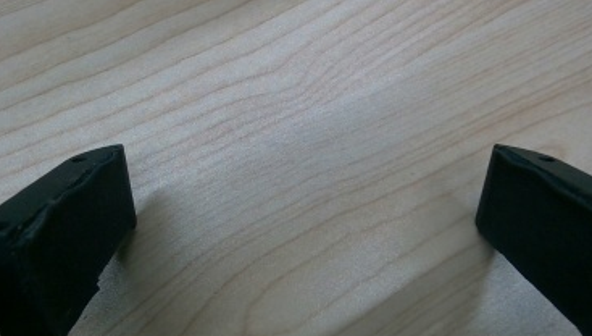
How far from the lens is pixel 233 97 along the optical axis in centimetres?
11.1

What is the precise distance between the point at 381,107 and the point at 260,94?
0.039m

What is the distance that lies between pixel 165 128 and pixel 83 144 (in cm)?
2.5

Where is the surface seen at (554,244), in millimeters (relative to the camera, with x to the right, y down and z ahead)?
(49, 15, 69)

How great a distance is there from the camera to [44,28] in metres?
0.117

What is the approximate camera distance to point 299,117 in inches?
4.32

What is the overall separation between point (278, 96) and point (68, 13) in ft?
0.268

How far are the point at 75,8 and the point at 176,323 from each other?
113 millimetres

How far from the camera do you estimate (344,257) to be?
0.308ft

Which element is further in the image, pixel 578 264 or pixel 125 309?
pixel 125 309

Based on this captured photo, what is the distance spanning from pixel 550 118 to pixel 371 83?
0.189 feet

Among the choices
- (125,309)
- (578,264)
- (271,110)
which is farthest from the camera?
(271,110)

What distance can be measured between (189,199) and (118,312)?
33 millimetres

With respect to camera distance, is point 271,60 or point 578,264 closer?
point 578,264

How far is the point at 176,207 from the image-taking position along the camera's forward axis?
9.7cm

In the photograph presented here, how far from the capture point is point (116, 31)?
0.118m

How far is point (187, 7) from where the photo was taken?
124mm

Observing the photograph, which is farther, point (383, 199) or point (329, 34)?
point (329, 34)

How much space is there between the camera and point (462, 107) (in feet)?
0.375

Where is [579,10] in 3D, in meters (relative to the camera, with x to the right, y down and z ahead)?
(0.105, -0.058, 0.133)

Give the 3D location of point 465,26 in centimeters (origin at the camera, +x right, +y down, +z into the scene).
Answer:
(6.1, -5.1, 12.7)

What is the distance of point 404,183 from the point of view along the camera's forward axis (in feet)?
0.338

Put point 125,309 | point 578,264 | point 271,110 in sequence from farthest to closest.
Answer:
point 271,110 > point 125,309 > point 578,264
